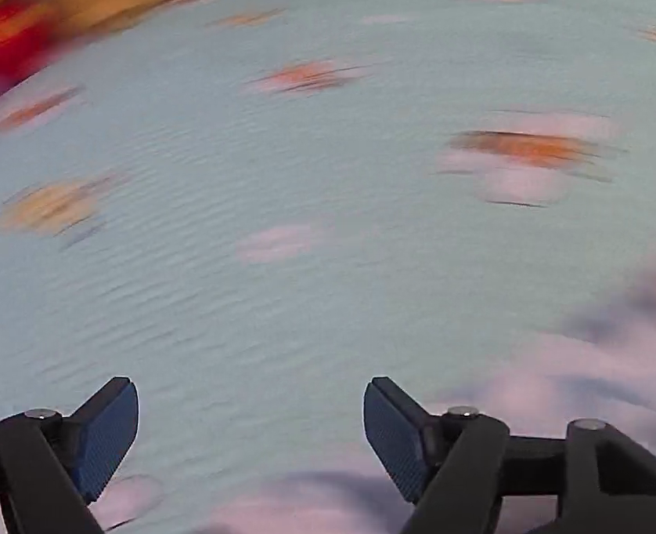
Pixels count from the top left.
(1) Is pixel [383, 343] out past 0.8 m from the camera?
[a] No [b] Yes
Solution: [a]
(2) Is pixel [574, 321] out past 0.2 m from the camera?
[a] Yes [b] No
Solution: [a]
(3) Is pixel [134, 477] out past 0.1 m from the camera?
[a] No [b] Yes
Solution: [b]
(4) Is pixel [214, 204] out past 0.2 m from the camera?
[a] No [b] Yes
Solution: [b]
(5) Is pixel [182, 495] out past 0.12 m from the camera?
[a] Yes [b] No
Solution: [a]
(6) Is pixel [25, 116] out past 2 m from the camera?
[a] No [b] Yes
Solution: [a]
